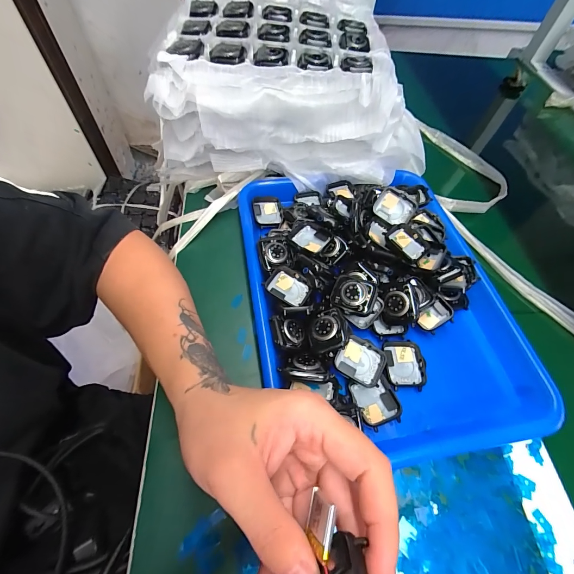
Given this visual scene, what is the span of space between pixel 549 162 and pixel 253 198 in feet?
2.319

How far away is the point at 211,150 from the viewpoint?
1.239 ft

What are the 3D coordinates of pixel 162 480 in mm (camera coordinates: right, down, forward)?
(-101, 157, 246)

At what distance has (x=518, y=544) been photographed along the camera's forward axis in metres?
0.229

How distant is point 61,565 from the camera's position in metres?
0.238

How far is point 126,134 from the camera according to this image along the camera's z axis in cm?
143.8

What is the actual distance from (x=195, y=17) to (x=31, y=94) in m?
1.025

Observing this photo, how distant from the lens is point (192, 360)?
20.4 centimetres

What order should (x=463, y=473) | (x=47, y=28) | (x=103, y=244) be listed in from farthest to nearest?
(x=47, y=28)
(x=103, y=244)
(x=463, y=473)

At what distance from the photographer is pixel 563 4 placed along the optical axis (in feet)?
1.960

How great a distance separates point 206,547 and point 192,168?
1.239 feet

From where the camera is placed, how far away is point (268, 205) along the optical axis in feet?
1.277

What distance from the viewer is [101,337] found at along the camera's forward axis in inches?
34.46

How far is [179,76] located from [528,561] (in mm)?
527

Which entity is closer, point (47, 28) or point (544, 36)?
point (544, 36)

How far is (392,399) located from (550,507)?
0.467 ft

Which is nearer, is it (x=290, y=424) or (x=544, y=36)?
(x=290, y=424)

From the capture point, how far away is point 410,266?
0.311 metres

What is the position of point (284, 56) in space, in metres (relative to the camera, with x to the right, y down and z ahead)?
(-0.003, -0.258, 0.339)

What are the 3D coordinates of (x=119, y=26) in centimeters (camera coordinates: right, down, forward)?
(-65.3, -101.8, 117.9)

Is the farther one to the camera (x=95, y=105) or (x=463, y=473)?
(x=95, y=105)

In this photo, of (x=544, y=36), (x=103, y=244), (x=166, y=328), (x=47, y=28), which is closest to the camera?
(x=166, y=328)

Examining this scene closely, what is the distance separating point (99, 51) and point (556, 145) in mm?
1621
